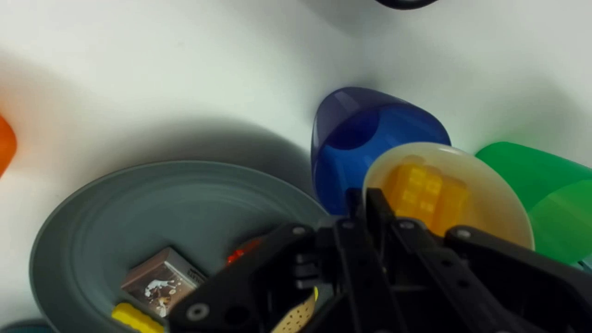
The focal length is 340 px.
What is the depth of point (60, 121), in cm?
23.5
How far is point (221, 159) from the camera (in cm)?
26.2
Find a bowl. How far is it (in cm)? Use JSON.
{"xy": [497, 212], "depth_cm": 17.4}
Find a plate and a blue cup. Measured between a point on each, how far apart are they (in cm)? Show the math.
Plate: pixel (185, 198), depth ≈ 26.6 cm
Blue cup: pixel (360, 139), depth ≈ 24.7 cm
Difference across the image ≈ 14.1 cm
Depth difference = 26.6 - 24.7 = 1.9 cm
Total distance = √(difference across the image² + depth difference²) = √(14.1² + 1.9²) = 14.2 cm
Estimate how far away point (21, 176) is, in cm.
25.1
